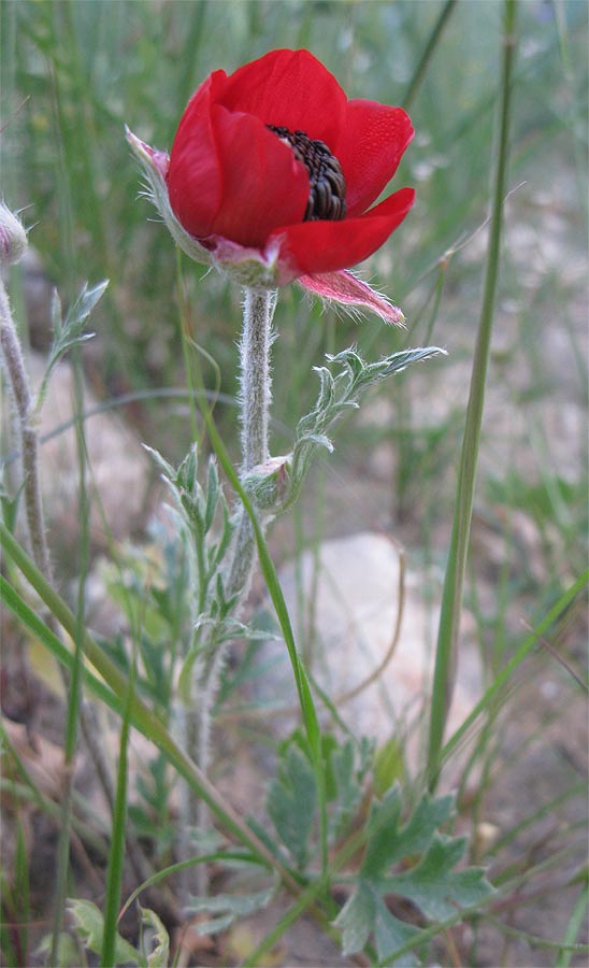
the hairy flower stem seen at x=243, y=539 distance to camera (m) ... 0.25
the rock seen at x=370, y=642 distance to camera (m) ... 0.39
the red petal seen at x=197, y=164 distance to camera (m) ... 0.21
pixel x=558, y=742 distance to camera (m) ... 0.37
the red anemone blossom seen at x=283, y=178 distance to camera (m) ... 0.20
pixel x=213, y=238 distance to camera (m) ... 0.21
